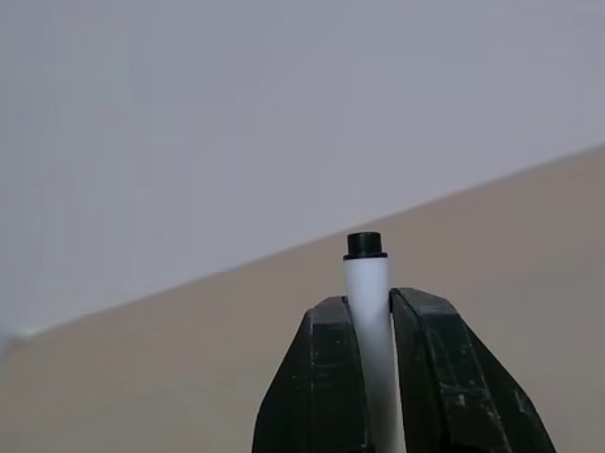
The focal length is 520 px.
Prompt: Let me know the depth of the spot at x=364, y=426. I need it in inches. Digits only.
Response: 2.4

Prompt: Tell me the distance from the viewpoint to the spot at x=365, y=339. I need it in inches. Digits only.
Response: 3.7

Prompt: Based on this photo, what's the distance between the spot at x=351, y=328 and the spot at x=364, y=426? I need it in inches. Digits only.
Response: 0.7

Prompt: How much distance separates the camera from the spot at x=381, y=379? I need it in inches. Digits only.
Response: 3.7

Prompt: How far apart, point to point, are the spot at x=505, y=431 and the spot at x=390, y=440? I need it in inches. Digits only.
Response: 1.4

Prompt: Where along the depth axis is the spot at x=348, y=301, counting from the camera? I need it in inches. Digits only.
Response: 3.8

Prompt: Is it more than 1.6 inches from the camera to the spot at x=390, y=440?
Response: yes

